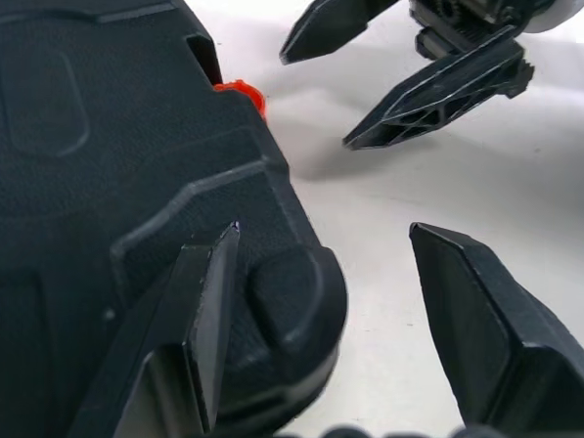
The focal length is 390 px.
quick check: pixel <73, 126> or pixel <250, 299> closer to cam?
Pixel <250, 299>
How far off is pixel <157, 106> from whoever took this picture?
13.0 centimeters
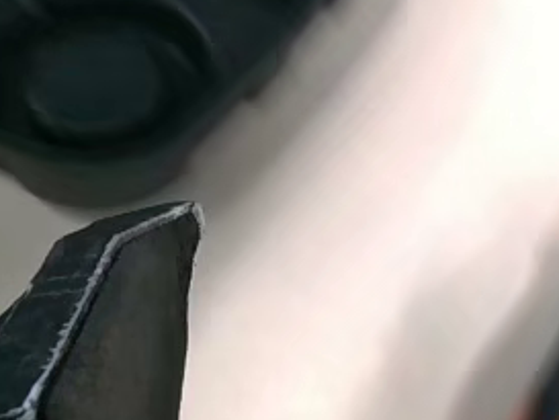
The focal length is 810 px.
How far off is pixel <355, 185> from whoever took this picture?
22.5 centimeters
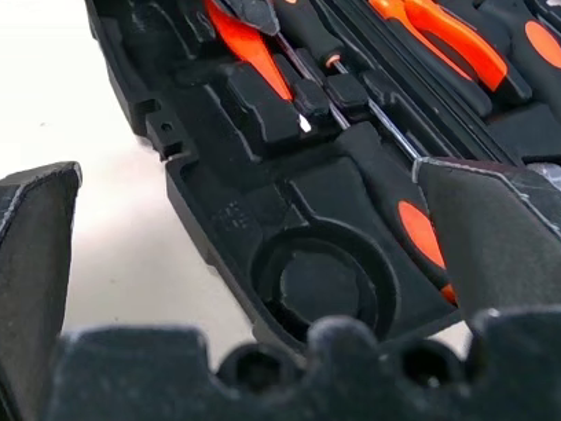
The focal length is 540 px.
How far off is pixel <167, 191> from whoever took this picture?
23.9 centimeters
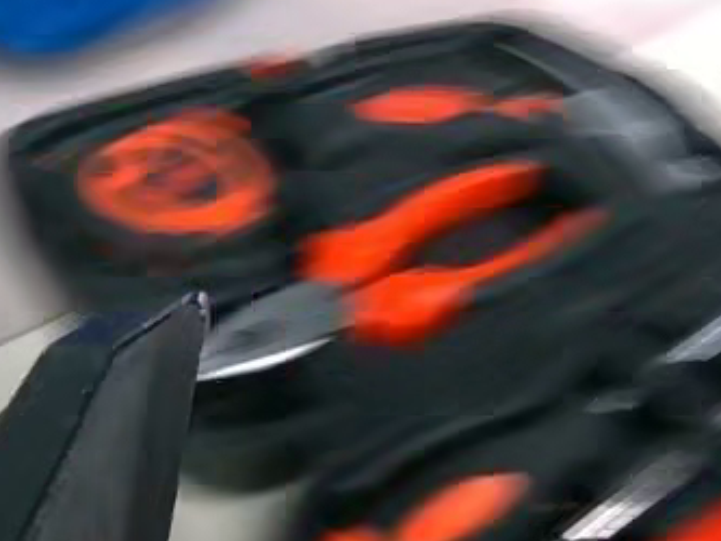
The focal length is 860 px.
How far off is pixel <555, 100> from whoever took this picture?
31.7 centimeters
